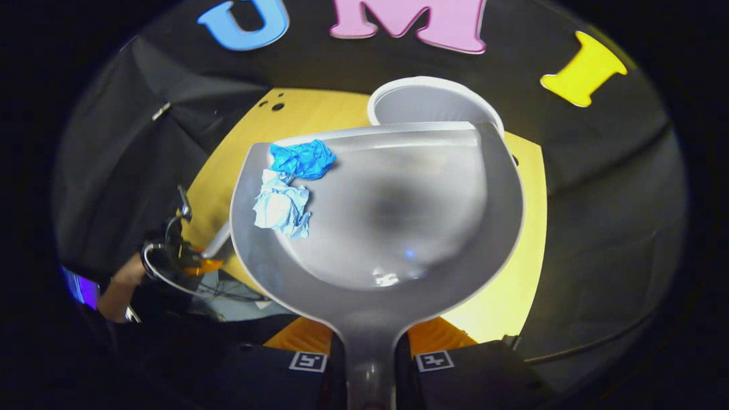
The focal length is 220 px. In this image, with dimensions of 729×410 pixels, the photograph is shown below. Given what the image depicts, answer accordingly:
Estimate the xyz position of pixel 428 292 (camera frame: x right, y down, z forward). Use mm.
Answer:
(38, 58, 112)

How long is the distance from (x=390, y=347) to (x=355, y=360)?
0.02 metres

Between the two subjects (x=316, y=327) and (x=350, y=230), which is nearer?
(x=316, y=327)

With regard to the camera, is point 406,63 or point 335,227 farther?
point 406,63

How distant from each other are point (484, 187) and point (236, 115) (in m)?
0.99

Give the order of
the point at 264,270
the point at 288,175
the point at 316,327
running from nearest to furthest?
the point at 316,327
the point at 264,270
the point at 288,175

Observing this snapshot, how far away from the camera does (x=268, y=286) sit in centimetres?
11.3

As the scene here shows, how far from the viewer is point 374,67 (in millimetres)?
474

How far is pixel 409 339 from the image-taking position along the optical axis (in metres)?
0.08

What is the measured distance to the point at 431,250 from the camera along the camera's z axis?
13.5 cm

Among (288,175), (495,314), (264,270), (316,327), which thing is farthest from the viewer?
(495,314)

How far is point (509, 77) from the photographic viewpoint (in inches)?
12.98

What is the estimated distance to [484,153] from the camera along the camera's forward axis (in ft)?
0.47

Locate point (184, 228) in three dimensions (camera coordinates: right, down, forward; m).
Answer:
(-0.577, 0.082, 0.500)

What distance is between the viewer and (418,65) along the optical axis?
42.3cm

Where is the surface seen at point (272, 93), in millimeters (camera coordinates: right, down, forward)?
(-392, -534, 728)

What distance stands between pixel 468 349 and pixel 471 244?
0.263 feet

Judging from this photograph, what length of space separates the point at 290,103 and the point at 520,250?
904mm

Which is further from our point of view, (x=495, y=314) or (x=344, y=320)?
(x=495, y=314)

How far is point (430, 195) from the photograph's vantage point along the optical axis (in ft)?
0.48

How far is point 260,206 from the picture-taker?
0.15 metres

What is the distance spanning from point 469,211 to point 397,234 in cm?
5.4

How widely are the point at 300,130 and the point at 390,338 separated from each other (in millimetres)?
667
